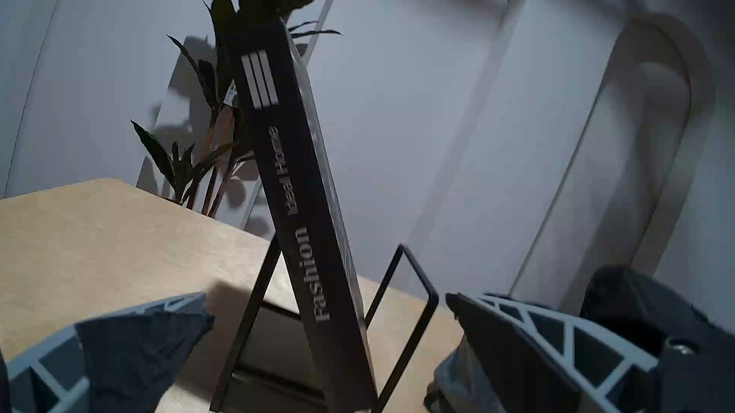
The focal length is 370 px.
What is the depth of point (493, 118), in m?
1.597
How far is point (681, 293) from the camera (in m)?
1.764
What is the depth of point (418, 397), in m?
0.360
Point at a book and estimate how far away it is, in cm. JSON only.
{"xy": [270, 70], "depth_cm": 20.5}
